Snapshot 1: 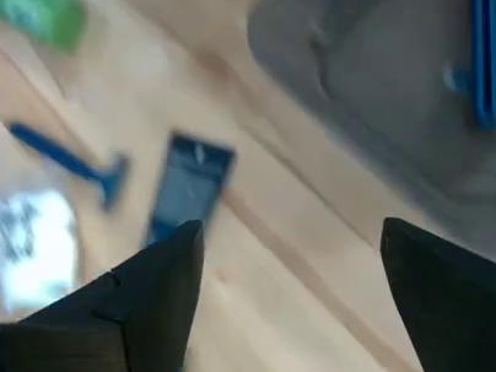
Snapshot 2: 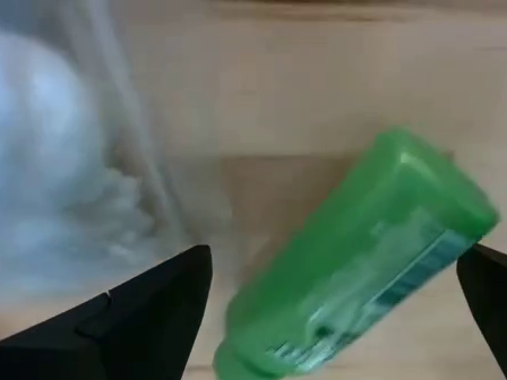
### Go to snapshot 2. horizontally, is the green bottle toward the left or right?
right

